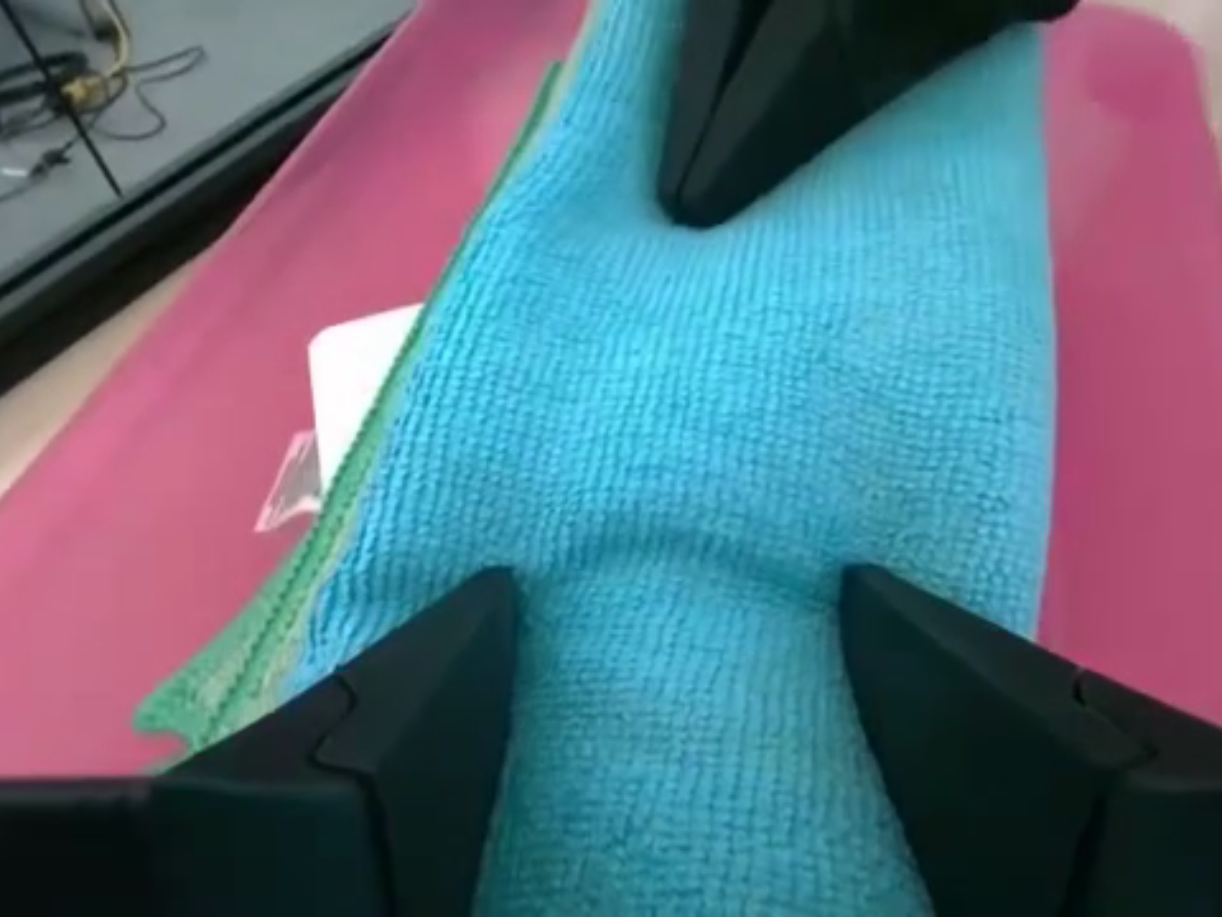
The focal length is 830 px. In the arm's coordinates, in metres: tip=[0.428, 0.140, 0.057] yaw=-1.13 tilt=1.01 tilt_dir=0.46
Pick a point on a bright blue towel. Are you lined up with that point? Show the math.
Bright blue towel: at (754, 406)
Where the gripper would land if it went straight down: (683, 609)
Error right in the picture ≈ 0.011 m
Error up in the picture ≈ 0.027 m
Picture right, in the arm's axes = (cos(yaw), sin(yaw)) = (cos(-1.13), sin(-1.13)) = (0.427, -0.904)
Picture up, in the arm's axes = (-sin(yaw), cos(yaw)) = (0.904, 0.427)
Move = error right · picture right + error up · picture up = 0.011 · (0.427, -0.904) + 0.027 · (0.904, 0.427) = (0.029, 0.002) m
Goal = tip + move = (0.428, 0.140) + (0.029, 0.002) = (0.457, 0.142) m
Length of the move = √(0.029² + 0.002²) = 0.029 m
Lined up (within 0.02 m)? 0.029 ≥ 0.02, so no
